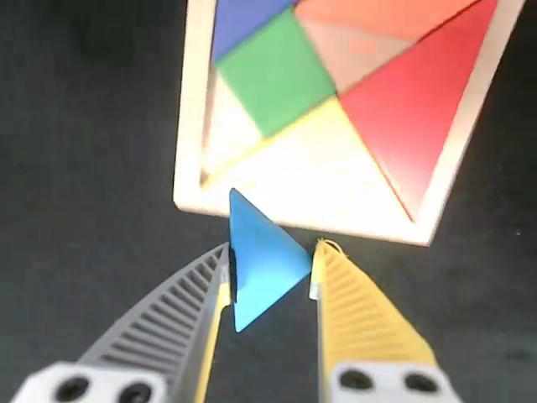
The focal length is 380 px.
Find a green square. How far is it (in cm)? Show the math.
Location: (274, 71)
Endpoints: (251, 35), (304, 112)
Size in pixels = sqrt((304 - 251)^2 + (112 - 35)^2) = 93 px
Real size: about 3.7 cm
Distance from the camera = focal length * real size / size in pixels = 380 * 3.7 / 93 = 15.1 cm
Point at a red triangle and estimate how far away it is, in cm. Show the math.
Location: (401, 109)
Endpoints: (369, 77), (455, 110)
Size in pixels = sqrt((455 - 369)^2 + (110 - 77)^2) = 92 px
Real size: about 4.0 cm
Distance from the camera = focal length * real size / size in pixels = 380 * 4.0 / 92 = 16.5 cm
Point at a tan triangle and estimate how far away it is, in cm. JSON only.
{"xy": [351, 52], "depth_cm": 15.5}
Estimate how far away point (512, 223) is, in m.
0.187
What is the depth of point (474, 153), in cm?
17.2
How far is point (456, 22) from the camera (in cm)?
14.7
